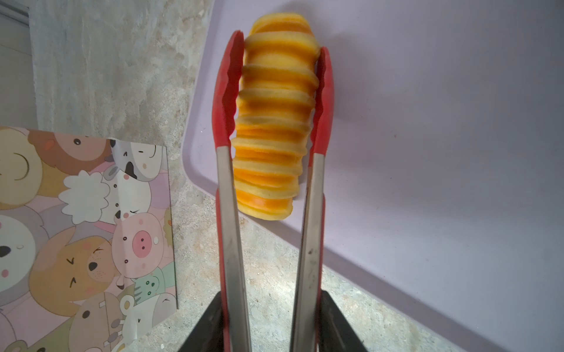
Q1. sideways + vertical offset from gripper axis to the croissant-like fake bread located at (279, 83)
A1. right: 0.3 inches and up: 3.4 inches

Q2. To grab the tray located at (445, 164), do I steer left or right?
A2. right

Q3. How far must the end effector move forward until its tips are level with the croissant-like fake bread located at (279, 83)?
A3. 3.1 inches

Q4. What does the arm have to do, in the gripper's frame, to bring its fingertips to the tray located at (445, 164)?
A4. right: 4.6 inches, up: 1.7 inches and forward: 2.4 inches

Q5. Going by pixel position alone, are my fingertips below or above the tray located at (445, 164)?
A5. below

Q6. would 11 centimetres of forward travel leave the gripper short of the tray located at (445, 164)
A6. no

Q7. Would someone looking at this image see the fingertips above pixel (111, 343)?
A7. yes

